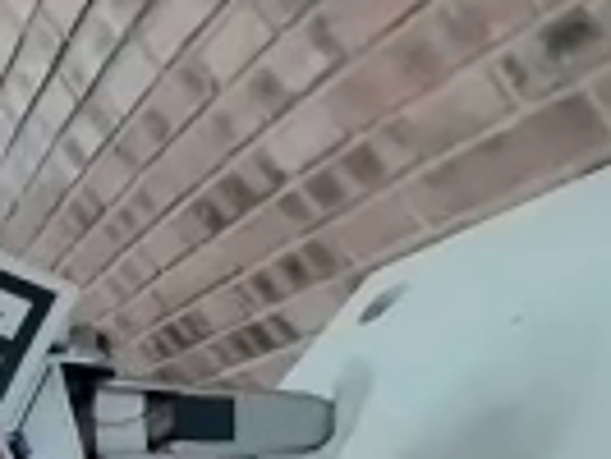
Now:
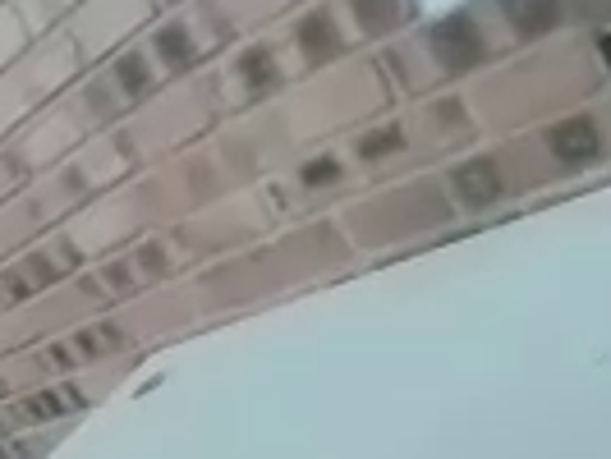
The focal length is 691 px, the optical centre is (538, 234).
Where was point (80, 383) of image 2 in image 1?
[290, 314]
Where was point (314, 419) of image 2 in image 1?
out of view
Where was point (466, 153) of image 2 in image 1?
out of view
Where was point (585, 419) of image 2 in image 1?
out of view
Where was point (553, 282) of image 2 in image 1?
out of view
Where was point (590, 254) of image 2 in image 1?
out of view
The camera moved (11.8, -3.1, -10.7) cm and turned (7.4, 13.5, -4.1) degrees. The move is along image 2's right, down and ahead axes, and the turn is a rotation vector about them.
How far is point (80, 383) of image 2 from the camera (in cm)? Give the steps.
Same point in image 1: (290, 314)
Lens distortion: too large to triangulate
Estimated depth ≈ 88.0 cm
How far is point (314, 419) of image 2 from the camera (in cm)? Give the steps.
Same point in image 1: out of view, so can't triangulate
Estimated depth ≈ 45.2 cm
